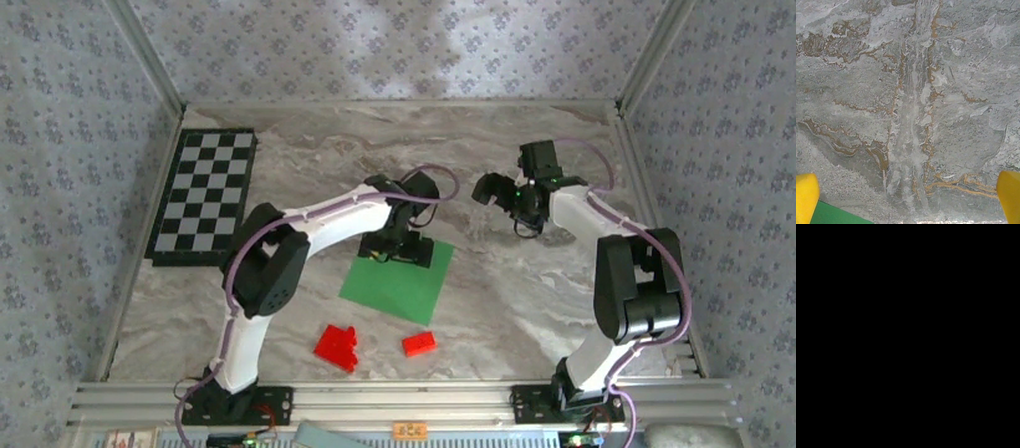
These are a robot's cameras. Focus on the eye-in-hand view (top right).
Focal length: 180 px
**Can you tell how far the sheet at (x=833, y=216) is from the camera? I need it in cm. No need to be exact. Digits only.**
21

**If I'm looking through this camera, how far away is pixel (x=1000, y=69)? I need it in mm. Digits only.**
130

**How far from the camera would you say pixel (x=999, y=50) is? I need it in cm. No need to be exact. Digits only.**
13

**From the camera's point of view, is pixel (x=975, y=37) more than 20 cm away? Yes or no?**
no

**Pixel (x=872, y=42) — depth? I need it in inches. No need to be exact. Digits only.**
7

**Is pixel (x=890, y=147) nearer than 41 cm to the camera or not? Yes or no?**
yes

